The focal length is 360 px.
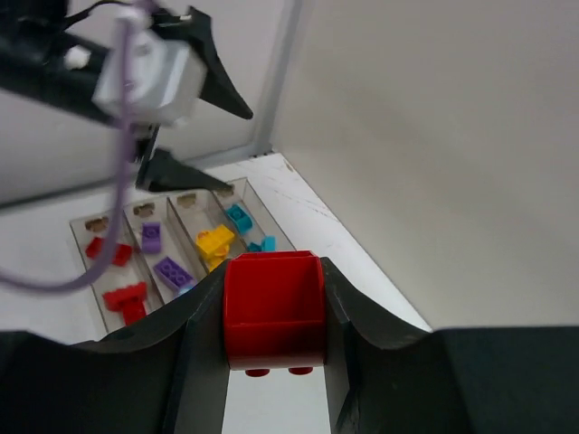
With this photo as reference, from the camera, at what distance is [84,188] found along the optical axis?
76.7cm

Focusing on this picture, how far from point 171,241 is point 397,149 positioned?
430 millimetres

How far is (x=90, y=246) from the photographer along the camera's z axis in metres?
0.575

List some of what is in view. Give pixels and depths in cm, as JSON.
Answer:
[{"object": "red brick", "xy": [273, 316], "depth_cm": 11.2}]

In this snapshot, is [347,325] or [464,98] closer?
[347,325]

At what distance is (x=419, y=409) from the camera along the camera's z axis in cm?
4.0

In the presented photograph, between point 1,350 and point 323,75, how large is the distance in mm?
749

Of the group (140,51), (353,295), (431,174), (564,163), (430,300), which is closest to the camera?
(353,295)

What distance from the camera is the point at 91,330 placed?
513 mm

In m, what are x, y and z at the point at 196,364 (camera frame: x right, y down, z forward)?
(-0.022, 0.033, 0.081)

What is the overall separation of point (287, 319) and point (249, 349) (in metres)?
0.015

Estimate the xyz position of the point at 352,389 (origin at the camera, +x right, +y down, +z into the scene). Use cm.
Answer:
(1.1, 3.1, 6.5)

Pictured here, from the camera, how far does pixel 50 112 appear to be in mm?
612

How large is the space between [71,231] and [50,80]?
1.488 ft

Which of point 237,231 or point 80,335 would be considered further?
point 237,231

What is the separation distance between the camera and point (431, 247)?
602 mm

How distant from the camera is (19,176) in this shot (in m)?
0.663

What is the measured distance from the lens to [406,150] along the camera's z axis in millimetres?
597
